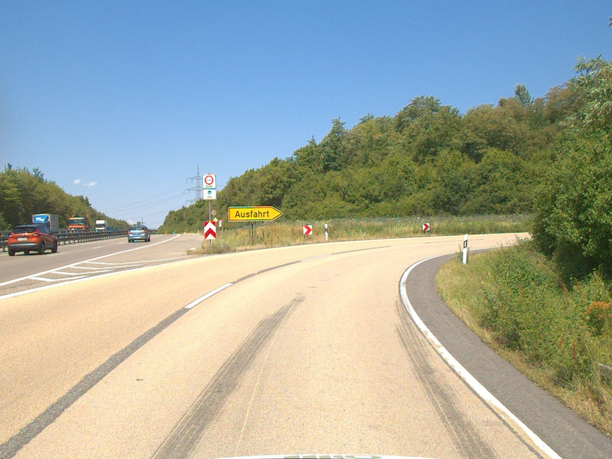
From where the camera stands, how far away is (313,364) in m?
6.61

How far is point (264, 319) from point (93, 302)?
3.58 metres

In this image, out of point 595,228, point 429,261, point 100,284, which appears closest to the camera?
point 595,228

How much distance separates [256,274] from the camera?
1602 cm

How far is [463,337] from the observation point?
837 centimetres

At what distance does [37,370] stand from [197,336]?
2209 millimetres

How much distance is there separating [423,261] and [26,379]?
56.5 ft

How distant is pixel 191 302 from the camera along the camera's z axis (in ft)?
36.1

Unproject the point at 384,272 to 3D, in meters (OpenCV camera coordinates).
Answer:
(2.21, 1.16, 17.35)

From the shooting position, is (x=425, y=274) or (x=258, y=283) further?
(x=425, y=274)

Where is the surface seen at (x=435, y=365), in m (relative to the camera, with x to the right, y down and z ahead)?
(1.39, 1.39, 6.63)

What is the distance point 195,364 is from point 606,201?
8933 millimetres

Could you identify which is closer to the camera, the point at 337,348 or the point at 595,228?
the point at 337,348

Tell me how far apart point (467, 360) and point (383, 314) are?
3201mm

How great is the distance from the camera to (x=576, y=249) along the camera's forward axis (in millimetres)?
15331

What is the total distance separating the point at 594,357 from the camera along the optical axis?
589cm

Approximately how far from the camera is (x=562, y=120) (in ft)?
78.8

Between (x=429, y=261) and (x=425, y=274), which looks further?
(x=429, y=261)

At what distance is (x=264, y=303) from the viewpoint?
11.0 metres

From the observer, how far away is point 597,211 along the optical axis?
12.6 meters

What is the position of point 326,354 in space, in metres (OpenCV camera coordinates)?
(0.23, 1.37, 7.11)

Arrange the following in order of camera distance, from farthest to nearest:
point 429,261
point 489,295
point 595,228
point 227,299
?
point 429,261, point 595,228, point 227,299, point 489,295

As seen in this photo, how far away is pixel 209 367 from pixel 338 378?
51.5 inches
